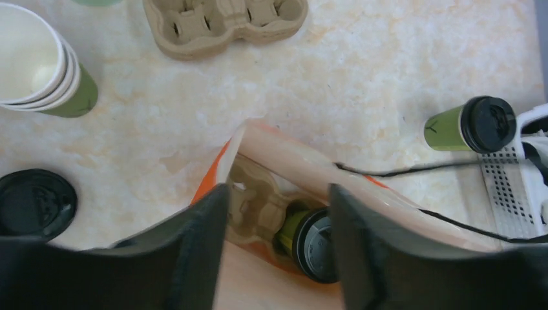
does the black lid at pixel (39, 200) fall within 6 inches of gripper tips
no
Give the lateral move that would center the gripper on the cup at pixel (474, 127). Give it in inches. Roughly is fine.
right by 11 inches
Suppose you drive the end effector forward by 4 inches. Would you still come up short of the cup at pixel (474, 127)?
yes
